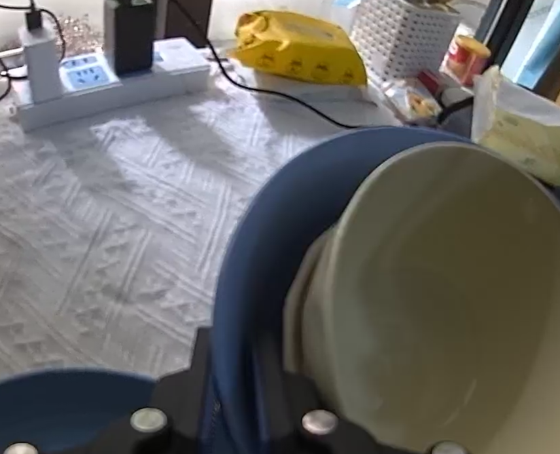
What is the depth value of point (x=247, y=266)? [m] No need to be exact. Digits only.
0.12
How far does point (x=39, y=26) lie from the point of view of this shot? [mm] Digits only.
266
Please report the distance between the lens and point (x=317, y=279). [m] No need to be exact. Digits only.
0.11
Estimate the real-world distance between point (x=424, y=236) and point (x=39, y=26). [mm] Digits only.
317
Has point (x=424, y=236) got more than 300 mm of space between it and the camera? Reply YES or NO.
NO
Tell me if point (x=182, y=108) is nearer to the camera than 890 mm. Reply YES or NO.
YES
